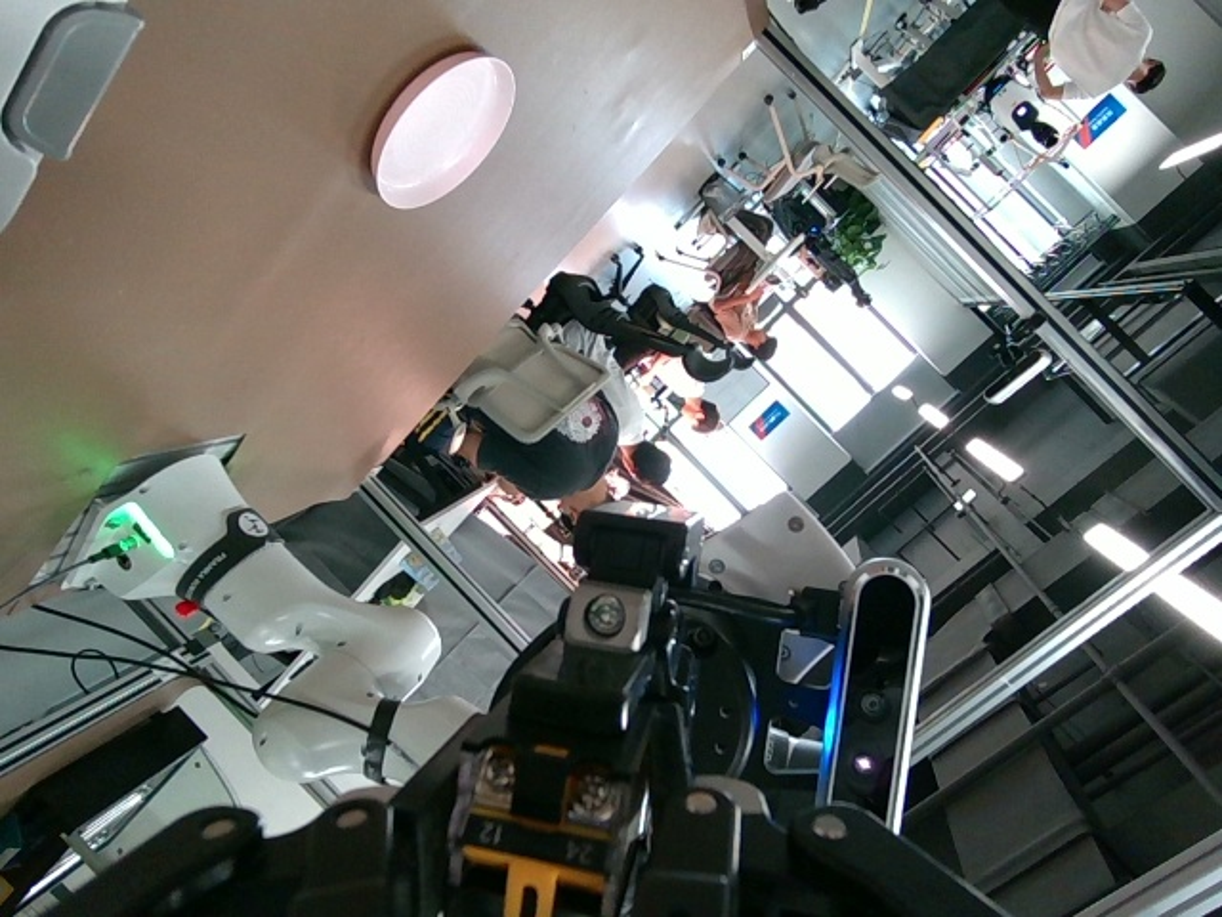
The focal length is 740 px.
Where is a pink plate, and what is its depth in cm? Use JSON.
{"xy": [443, 125], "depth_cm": 75.3}
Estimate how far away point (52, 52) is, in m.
0.255
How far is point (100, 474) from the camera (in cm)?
77.5
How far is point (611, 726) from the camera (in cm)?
13.7
